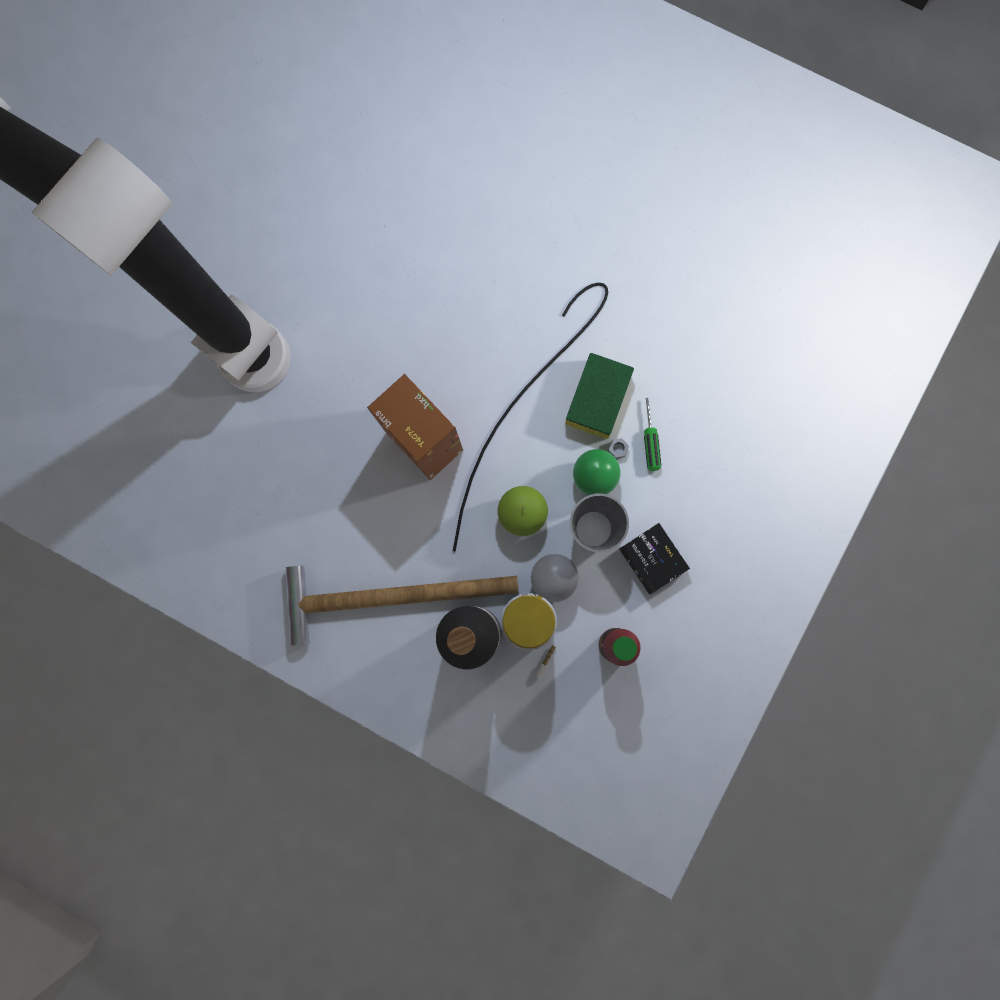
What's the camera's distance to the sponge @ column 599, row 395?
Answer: 1.26 m
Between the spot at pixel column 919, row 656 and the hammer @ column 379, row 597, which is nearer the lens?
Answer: The hammer @ column 379, row 597
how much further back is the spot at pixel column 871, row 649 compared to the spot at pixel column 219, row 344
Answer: 0.93 m
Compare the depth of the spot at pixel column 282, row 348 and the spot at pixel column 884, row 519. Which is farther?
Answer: The spot at pixel column 884, row 519
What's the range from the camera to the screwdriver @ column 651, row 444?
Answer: 1.27 m
